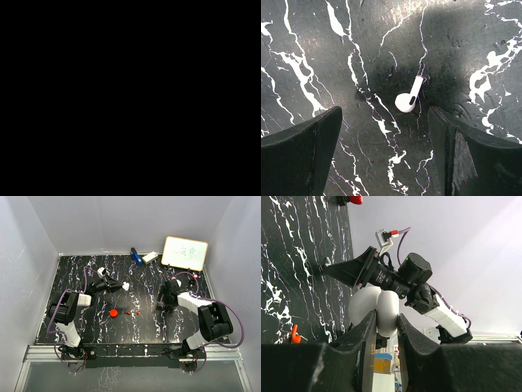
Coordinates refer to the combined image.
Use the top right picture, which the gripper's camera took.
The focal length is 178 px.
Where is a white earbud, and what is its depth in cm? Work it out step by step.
Position in the image: (408, 98)
Edges: (398, 109), (421, 85)
Apparent size = √((421 − 398)² + (109 − 85)²) = 33 px
True size ≈ 2.7 cm
Depth = focal length × true size / apparent size = 178 × 2.7 / 33 = 14.6 cm
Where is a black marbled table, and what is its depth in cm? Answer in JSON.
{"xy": [317, 34], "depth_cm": 14.8}
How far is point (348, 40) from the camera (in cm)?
14.5
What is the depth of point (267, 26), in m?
0.15
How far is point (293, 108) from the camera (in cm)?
18.1
